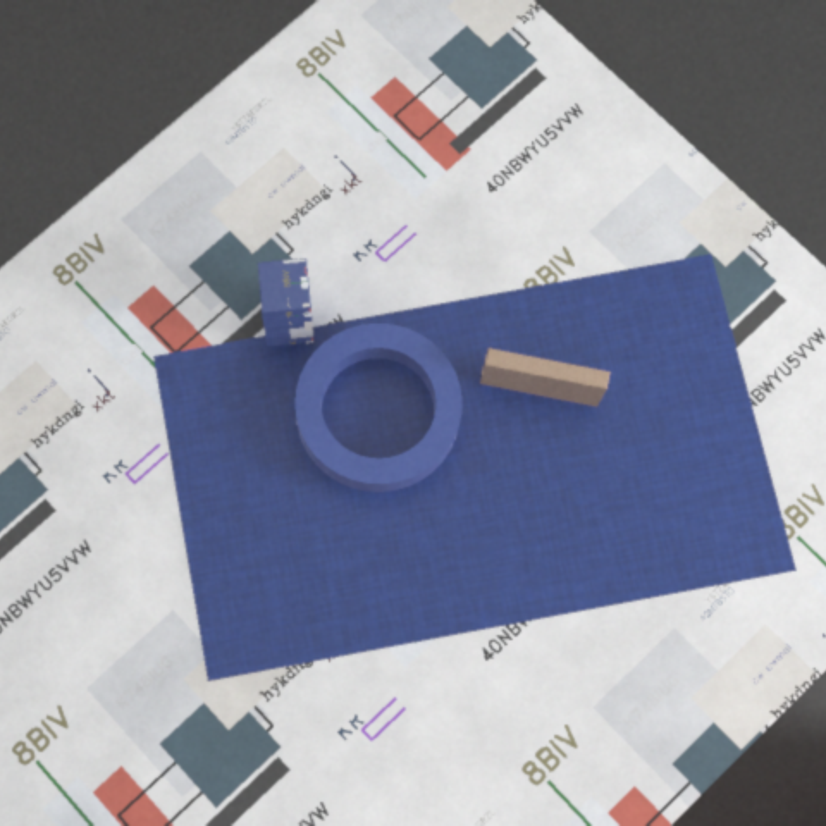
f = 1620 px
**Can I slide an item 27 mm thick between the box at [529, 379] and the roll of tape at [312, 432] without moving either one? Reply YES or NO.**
NO

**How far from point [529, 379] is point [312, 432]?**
147 mm

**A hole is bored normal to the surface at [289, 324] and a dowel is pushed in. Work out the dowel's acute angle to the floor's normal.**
90°

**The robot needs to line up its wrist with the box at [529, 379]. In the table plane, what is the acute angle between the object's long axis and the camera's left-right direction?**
11°

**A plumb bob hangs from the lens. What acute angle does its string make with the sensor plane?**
74°

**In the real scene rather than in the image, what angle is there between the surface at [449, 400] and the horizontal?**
0°

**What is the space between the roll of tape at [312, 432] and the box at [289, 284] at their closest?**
11 mm

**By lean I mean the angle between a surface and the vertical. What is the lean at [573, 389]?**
1°

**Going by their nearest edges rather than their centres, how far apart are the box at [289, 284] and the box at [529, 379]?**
116 mm

